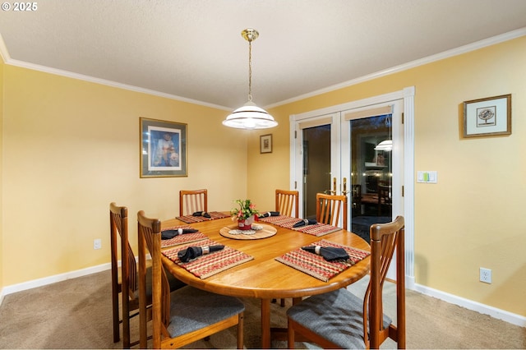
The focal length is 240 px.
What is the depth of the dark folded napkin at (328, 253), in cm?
137.2
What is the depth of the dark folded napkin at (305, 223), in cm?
215.4
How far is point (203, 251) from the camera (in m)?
1.36
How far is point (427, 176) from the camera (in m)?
2.43
